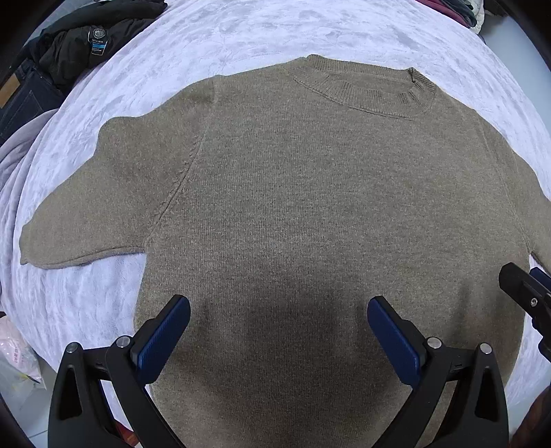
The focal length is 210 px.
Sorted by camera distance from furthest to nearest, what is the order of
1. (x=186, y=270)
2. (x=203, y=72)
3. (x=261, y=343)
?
(x=203, y=72) > (x=186, y=270) > (x=261, y=343)

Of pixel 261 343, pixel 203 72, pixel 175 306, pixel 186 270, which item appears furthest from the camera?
pixel 203 72

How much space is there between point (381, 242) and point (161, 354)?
0.518 ft

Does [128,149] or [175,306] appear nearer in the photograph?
[175,306]

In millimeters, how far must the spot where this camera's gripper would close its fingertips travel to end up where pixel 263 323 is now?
29

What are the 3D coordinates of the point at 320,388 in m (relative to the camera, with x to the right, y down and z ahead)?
(0.031, 0.109, 0.119)

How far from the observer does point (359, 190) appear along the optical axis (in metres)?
0.160

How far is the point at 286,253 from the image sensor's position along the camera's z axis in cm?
15.2

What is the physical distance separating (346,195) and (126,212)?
0.631ft

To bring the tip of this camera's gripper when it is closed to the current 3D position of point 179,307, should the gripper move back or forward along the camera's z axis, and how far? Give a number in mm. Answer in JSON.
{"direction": "back", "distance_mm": 25}

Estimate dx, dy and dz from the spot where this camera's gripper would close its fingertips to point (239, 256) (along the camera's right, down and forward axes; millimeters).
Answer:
(-27, -18, 25)

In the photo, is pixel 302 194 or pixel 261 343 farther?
pixel 302 194

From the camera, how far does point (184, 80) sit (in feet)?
0.714

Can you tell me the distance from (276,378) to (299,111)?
232mm

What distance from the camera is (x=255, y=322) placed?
138 mm

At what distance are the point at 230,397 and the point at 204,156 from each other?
209 millimetres

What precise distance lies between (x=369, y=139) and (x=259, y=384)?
0.224 metres

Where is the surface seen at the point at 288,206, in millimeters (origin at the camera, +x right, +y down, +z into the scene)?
(9, -21, 163)

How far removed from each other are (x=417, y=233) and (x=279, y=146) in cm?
14.0

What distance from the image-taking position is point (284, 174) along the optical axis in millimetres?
171

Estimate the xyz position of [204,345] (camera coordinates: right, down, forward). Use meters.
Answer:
(-0.053, 0.081, 0.133)

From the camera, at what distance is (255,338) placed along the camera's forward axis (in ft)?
0.439

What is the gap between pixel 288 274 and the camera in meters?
0.147

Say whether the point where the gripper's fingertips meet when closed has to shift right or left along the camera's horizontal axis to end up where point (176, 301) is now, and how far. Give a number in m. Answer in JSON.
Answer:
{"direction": "left", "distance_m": 0.057}

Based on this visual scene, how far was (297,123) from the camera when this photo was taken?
0.182m

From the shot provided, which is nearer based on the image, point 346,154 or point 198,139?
point 346,154

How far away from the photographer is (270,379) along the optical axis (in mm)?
124
